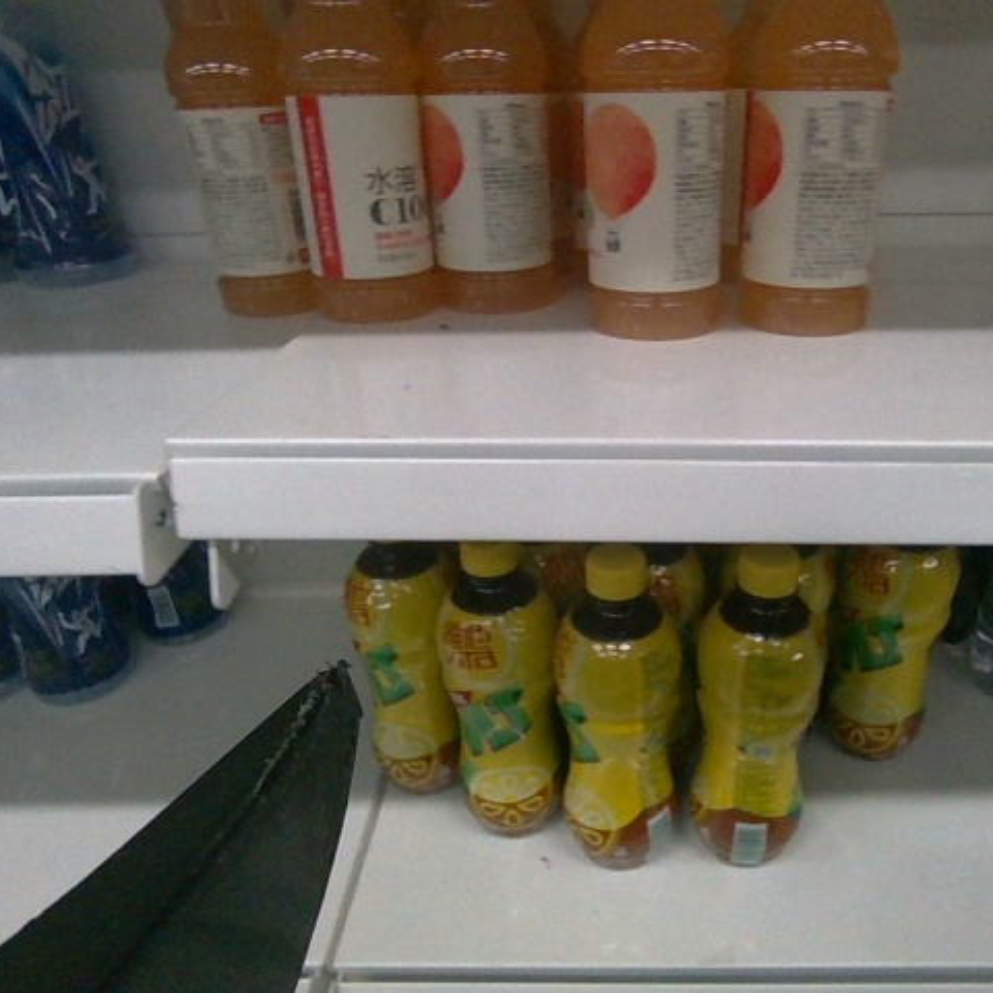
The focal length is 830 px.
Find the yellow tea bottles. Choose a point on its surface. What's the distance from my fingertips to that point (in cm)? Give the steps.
Where the fingertips would meet: at (690, 702), depth: about 10.0 cm
Yellow tea bottles: at (621, 704), depth: about 41.8 cm
Ahead = object depth - fingertip depth = 41.8 - 10.0 = 31.8 cm
Right of the fingertips: about -0.7 cm
Down from the fingertips: about 7.3 cm
Straight-line distance = sqrt(ahead^2 + right^2 + down^2) = sqrt(31.8^2 + (-0.7)^2 + 7.3^2) = 32.6 cm
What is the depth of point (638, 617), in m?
0.416
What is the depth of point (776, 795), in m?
0.460
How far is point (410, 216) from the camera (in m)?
0.408
